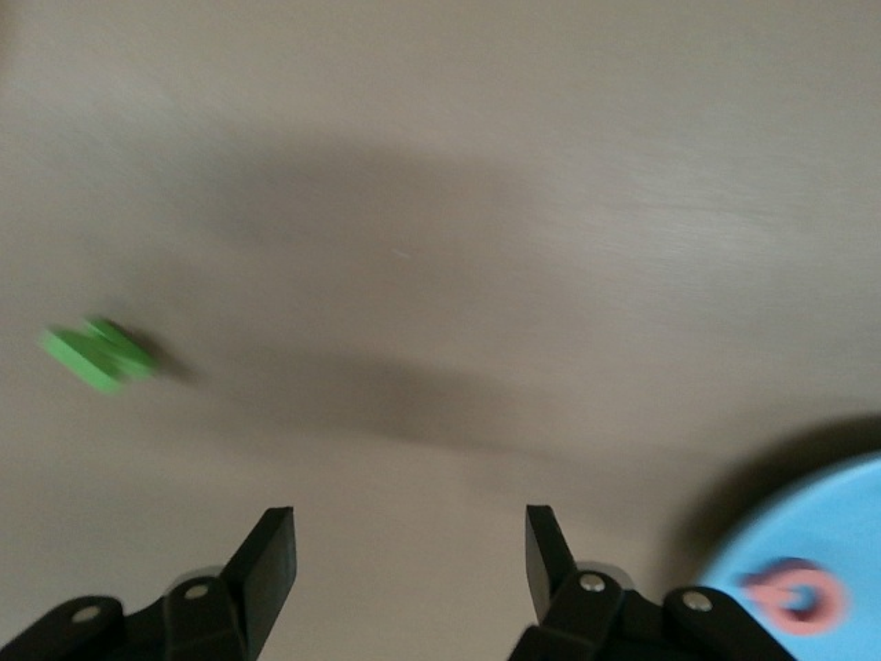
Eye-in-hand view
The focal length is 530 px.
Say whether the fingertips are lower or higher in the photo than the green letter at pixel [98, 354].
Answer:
The fingertips are lower in the photo.
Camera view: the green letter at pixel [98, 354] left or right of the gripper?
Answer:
I'd say left.
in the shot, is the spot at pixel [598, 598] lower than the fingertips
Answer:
Yes.
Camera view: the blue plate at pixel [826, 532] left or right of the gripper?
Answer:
I'd say right.
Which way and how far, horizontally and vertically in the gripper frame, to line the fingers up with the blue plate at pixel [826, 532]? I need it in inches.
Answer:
You'd move 6.7 in right and 1.1 in down.
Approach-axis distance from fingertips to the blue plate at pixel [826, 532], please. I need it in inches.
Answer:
2.0 in ahead.
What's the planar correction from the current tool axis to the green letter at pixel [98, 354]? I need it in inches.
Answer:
Move 5.1 in left and 1.8 in up.
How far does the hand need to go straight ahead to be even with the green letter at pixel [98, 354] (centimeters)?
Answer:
That'd be 5.8 cm.
